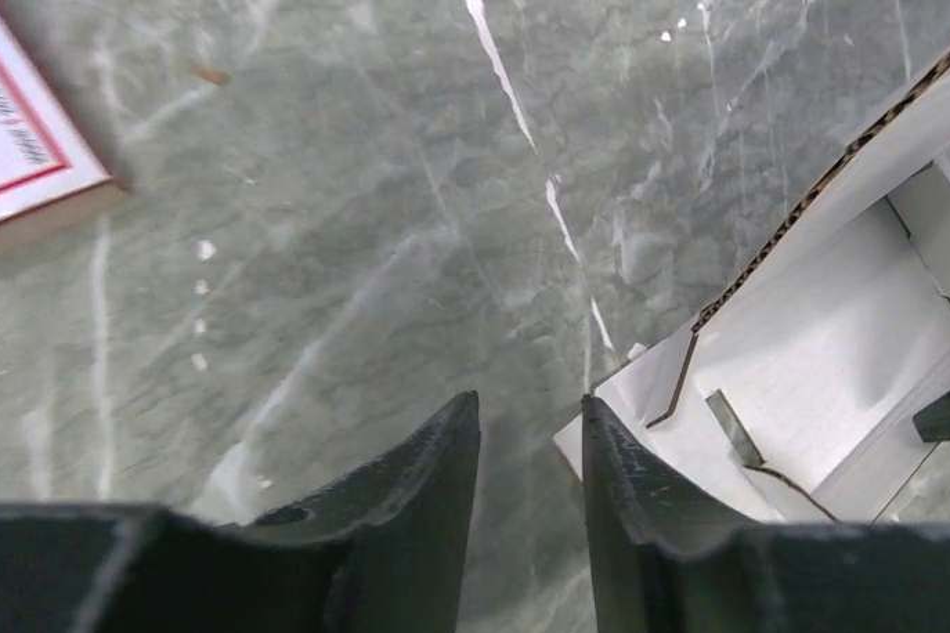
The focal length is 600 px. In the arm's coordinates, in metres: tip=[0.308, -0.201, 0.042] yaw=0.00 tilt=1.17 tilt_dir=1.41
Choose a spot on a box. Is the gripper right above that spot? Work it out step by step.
Box: at (44, 187)
Where the gripper would land: (499, 417)
Gap right in the image: about -0.113 m
Gap up in the image: about 0.045 m
Image right, in the arm's axes = (cos(yaw), sin(yaw)) = (cos(0.00), sin(0.00)) = (1.000, 0.000)
Image up, in the arm's axes = (-sin(yaw), cos(yaw)) = (0.000, 1.000)
Move = gap right * image right + gap up * image up = -0.113 * (1.000, 0.000) + 0.045 * (0.000, 1.000) = (-0.113, 0.045) m
Target = tip + move = (0.308, -0.201) + (-0.113, 0.045) = (0.195, -0.156) m
Length of the move = sqrt((-0.113)^2 + 0.045^2) = 0.122 m
Lined up (within 0.02 m)? 0.122 >= 0.02, so no
